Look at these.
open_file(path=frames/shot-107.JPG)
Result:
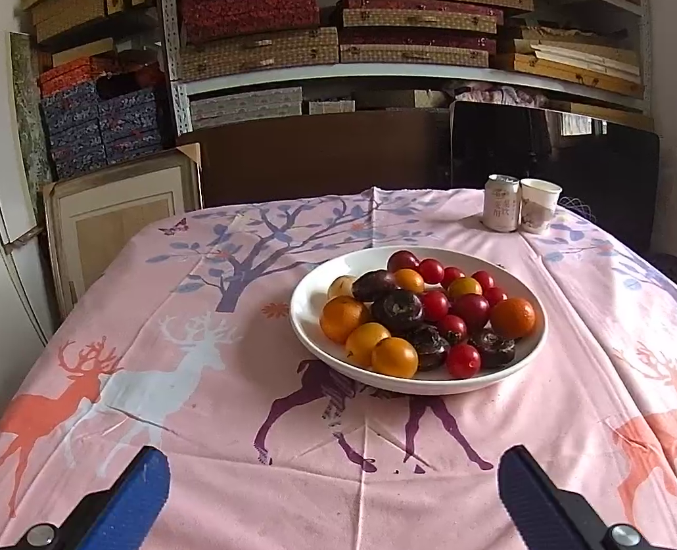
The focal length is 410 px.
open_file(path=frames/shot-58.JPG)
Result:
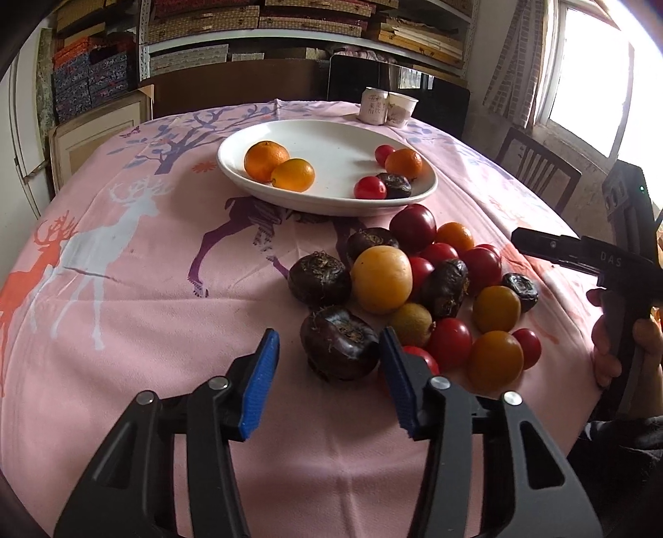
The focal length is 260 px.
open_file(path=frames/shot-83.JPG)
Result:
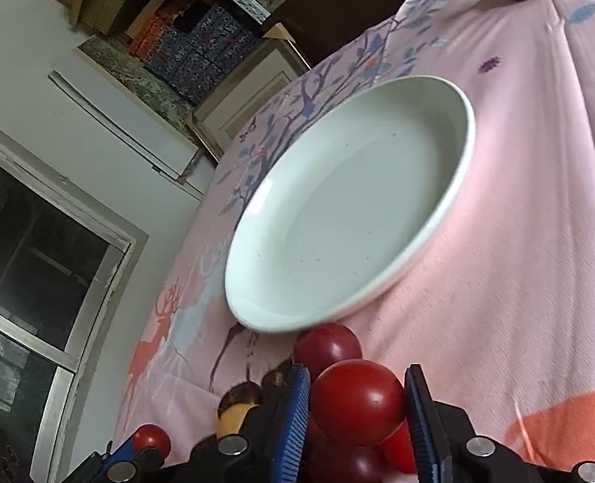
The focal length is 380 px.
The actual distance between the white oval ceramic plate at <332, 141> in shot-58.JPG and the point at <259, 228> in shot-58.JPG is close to 9.1 inches.
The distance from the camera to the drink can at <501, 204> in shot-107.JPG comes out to 25.1 inches.
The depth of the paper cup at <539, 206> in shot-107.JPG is 24.5 inches.
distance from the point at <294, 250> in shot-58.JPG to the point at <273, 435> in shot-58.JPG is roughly 5.3 inches
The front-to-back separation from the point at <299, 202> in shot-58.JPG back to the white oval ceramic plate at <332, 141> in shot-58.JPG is 6.4 inches.
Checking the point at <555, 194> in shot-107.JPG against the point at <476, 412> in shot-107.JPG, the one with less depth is the point at <476, 412> in shot-107.JPG.
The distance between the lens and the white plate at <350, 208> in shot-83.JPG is 12.5 inches.
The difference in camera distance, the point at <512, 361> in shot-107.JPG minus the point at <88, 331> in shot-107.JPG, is -3.8 inches.
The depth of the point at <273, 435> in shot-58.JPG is 4.0 inches.
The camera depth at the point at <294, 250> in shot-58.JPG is 7.8 inches.
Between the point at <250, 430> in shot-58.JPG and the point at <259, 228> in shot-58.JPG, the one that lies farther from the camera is the point at <259, 228> in shot-58.JPG.
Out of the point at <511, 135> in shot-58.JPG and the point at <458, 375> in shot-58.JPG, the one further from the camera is the point at <511, 135> in shot-58.JPG.
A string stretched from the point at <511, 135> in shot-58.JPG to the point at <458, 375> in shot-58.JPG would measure 41.6 inches.
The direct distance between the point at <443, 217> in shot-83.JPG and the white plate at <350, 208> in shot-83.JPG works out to 5.2 inches.
